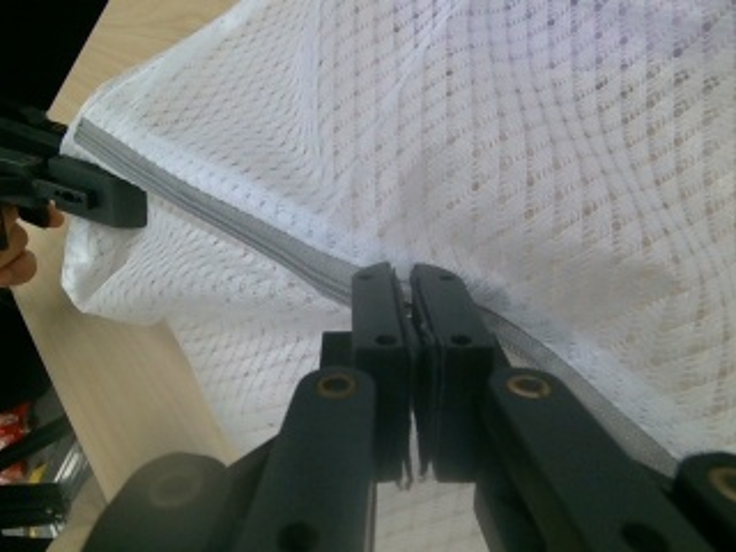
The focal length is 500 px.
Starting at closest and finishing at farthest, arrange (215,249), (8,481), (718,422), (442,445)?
(442,445)
(718,422)
(215,249)
(8,481)

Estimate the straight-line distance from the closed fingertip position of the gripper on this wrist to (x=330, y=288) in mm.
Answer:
32

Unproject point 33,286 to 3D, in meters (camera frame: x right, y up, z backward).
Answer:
(-0.241, -0.007, -0.353)

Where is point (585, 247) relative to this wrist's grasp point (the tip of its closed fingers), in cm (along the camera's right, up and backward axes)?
(5.2, 1.4, -2.3)

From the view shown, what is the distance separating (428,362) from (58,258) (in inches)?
13.62

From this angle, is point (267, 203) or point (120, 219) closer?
point (267, 203)

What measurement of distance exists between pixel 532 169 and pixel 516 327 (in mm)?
50

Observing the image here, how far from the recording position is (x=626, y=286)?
13.1 cm

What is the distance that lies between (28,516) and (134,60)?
4.837ft

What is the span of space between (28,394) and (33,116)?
1.533 meters

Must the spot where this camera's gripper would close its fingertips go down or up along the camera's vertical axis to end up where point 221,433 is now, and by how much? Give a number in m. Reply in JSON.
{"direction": "down", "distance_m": 0.060}

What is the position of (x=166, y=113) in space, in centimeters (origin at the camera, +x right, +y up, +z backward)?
(-7.4, 6.0, -18.2)

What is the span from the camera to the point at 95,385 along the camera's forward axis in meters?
0.273

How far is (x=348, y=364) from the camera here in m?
0.084

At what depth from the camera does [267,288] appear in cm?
16.2

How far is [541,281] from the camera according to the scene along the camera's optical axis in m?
0.129

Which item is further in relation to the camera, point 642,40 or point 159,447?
point 159,447

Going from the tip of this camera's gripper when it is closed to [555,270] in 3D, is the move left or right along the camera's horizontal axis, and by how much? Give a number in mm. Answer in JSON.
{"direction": "right", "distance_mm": 41}

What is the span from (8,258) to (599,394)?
0.833 ft

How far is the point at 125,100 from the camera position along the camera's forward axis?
182mm

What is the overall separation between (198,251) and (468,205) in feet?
0.303

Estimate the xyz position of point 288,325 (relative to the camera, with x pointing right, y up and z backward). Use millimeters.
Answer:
(-27, -17, -171)

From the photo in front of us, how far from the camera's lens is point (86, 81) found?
41.4 centimetres

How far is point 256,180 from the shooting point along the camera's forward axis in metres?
0.161

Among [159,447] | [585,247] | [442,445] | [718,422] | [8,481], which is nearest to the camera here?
[442,445]

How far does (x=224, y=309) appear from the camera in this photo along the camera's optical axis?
0.177 meters

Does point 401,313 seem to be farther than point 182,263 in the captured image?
No
